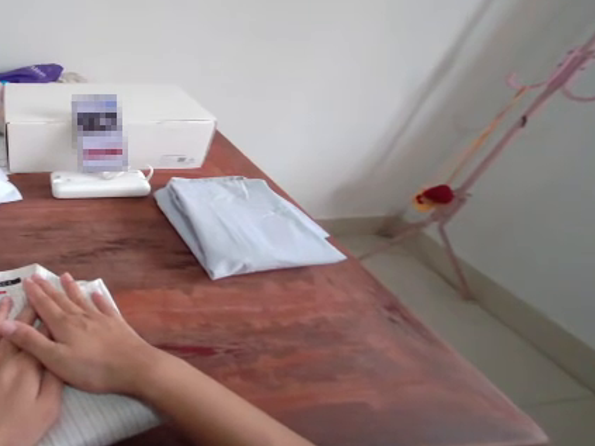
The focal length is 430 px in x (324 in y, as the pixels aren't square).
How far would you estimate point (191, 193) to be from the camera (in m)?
0.62

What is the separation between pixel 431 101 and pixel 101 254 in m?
1.37

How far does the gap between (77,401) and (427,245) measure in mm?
1651

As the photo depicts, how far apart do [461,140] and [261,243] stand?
139.1 cm

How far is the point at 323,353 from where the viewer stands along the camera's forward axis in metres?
0.53

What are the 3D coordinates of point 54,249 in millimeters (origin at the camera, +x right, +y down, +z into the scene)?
(-282, 55, 498)

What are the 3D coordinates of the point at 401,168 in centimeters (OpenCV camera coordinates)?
(32.8, -26.1, 183.1)

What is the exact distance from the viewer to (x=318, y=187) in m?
1.78

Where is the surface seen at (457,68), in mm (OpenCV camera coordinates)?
(432, -594, 1519)

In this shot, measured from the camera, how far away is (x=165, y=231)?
1.971ft

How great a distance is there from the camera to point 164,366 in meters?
0.36

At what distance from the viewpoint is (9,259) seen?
1.499 ft

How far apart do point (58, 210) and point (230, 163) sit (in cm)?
36.5

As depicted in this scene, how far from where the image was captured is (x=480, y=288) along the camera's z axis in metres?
1.96

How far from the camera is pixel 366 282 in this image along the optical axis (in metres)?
0.65

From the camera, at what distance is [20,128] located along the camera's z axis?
0.54 metres
